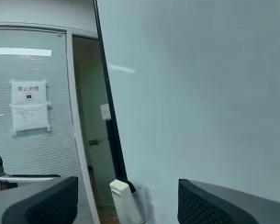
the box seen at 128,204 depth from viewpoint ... 26.2 cm
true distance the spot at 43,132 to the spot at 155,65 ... 122.3 cm
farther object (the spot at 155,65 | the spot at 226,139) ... the spot at 155,65
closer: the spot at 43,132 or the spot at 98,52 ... the spot at 43,132
